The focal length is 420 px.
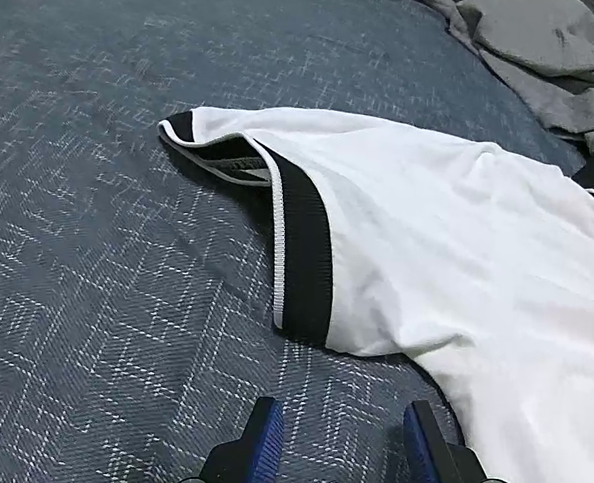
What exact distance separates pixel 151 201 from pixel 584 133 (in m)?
0.42

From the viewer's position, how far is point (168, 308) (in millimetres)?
132

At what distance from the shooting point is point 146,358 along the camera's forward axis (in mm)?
120

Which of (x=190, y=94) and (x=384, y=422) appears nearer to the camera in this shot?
(x=384, y=422)

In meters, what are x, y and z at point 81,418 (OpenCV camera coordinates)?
(-0.064, 0.048, 0.101)

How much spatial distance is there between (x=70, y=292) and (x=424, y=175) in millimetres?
165

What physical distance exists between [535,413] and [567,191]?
0.559 feet

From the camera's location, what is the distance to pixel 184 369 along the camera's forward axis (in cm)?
12.1

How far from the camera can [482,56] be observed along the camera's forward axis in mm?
438

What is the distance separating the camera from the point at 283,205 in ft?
0.43

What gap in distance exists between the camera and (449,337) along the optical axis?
13.9 centimetres

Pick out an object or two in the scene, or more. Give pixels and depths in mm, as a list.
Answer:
- bed (35, 241): 132 mm
- white polo shirt (510, 277): 167 mm

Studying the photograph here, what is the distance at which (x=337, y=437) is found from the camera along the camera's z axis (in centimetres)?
12.0

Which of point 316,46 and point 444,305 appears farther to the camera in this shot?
point 316,46

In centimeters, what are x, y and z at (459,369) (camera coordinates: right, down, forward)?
(5.7, 4.5, 13.5)

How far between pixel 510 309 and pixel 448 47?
0.38 m

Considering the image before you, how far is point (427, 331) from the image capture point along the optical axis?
0.14 metres

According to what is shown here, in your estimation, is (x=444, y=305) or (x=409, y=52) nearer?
(x=444, y=305)
